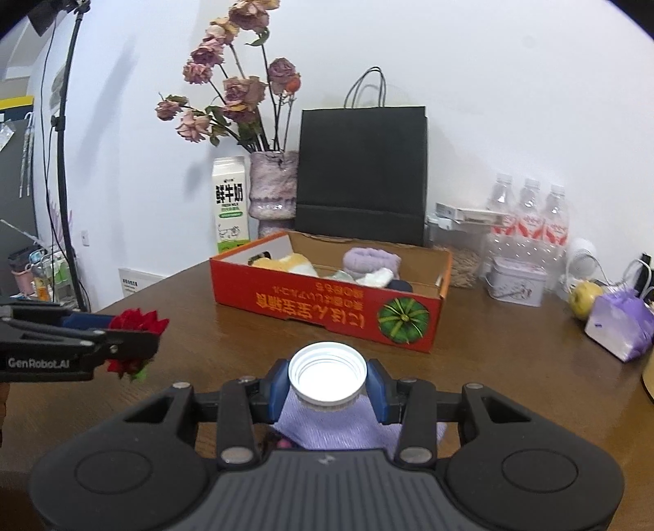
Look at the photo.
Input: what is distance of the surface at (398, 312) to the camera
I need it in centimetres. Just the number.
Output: 32.9
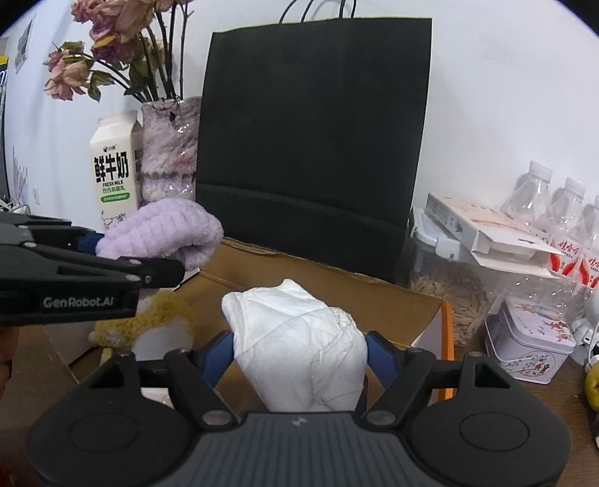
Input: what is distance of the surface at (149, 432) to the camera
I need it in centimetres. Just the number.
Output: 4.5
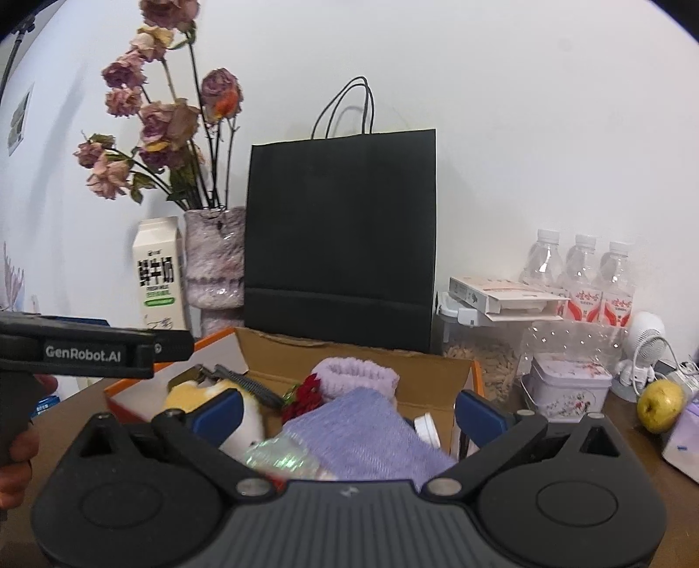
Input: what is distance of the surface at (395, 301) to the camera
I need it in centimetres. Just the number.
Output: 37.2
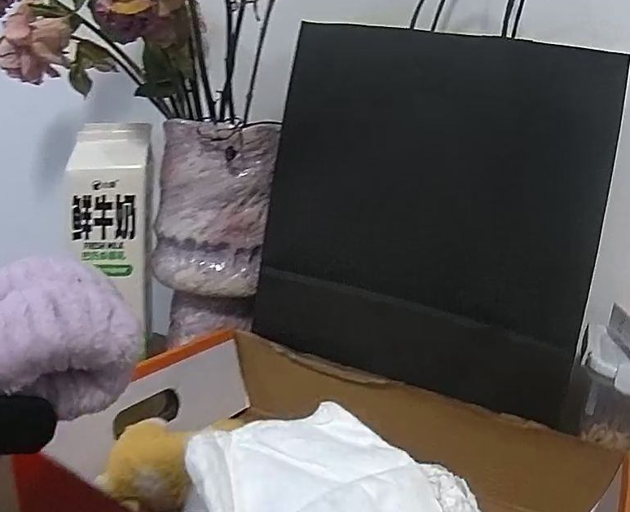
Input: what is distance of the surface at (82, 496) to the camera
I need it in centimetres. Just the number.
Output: 27.0
